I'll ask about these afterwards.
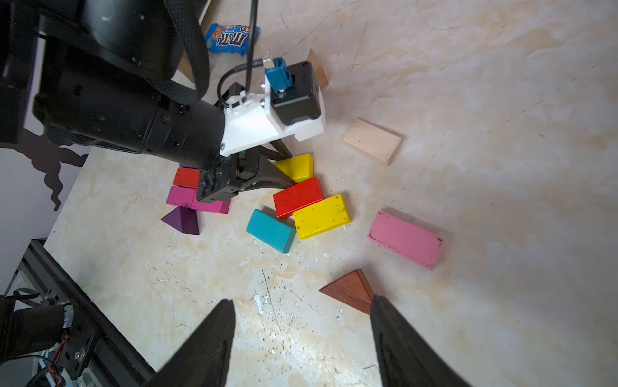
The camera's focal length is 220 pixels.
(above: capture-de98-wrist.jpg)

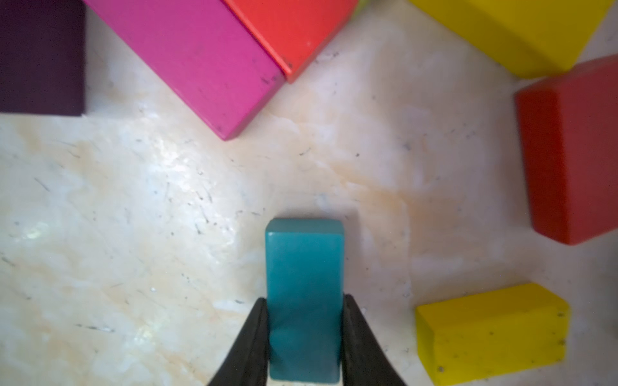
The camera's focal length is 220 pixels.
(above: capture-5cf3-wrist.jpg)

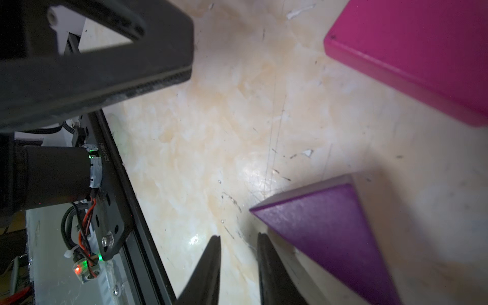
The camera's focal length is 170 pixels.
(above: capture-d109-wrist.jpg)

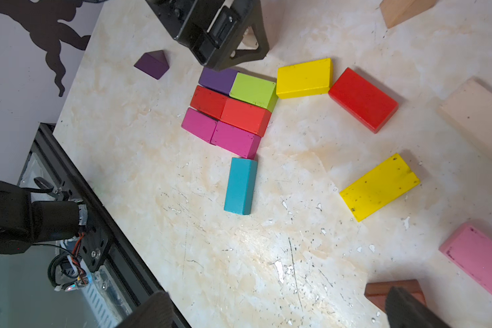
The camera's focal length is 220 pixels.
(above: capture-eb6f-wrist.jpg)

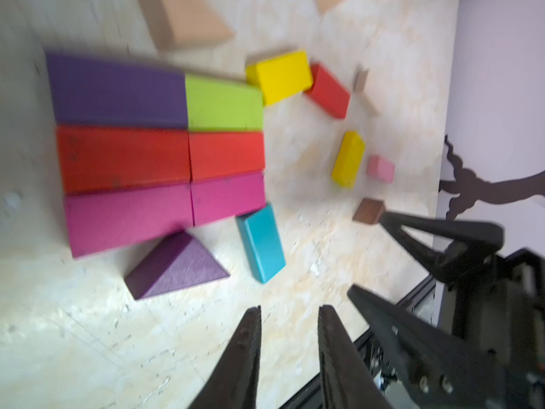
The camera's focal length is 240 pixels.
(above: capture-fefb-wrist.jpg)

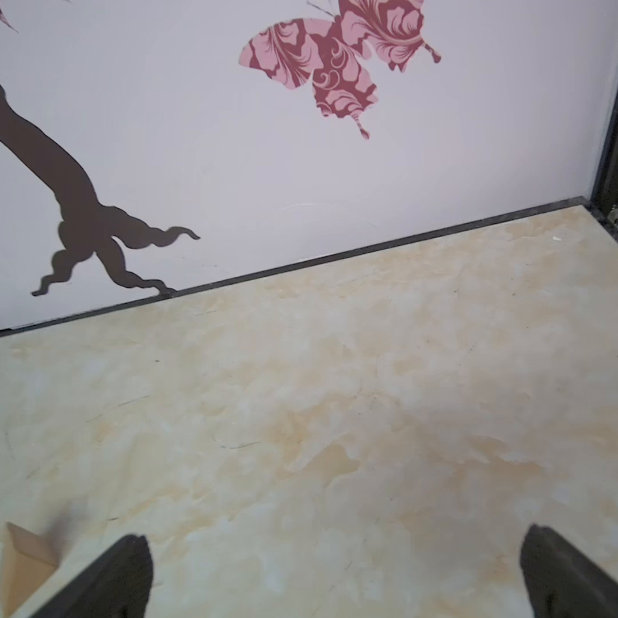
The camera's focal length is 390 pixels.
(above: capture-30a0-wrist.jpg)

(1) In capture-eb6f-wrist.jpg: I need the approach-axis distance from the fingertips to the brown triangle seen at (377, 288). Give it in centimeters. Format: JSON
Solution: {"estimate_cm": 6.7}
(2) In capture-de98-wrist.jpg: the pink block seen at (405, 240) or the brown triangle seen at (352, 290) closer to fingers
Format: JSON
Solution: {"estimate": "brown triangle"}
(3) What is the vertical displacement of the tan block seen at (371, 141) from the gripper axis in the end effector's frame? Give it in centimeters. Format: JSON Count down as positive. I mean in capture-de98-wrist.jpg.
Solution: {"down_cm": -1.9}
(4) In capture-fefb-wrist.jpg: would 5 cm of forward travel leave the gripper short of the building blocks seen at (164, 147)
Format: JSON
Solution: {"estimate": true}
